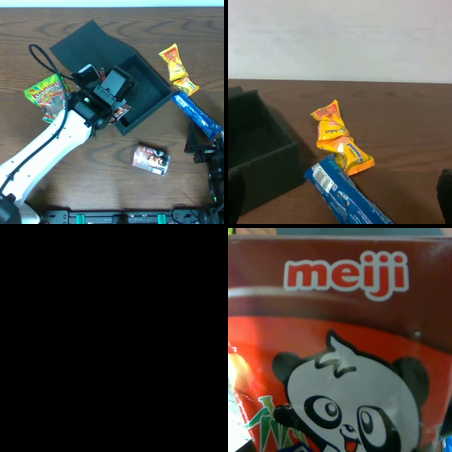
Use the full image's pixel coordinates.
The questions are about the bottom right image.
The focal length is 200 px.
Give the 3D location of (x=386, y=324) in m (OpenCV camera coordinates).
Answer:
(0.014, -0.005, 0.062)

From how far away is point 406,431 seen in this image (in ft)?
0.210

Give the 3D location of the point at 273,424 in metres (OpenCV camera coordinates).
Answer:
(-0.022, 0.028, 0.065)

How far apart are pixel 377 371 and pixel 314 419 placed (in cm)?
2.6

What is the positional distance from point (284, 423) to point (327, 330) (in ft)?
0.109

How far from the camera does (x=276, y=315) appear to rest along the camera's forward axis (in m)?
0.062

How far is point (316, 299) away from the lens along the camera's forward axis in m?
0.061

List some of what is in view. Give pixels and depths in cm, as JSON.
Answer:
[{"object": "red panda snack packet", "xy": [345, 352], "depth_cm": 6.2}]

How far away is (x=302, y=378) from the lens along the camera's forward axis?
64mm

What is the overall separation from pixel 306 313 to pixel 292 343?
0.010m

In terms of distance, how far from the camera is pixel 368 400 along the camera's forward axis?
6.4cm

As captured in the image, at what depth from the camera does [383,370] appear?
2.48 inches

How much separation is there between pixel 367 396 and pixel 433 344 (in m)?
0.026

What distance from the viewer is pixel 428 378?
2.47 inches

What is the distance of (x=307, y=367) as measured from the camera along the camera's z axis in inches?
2.49
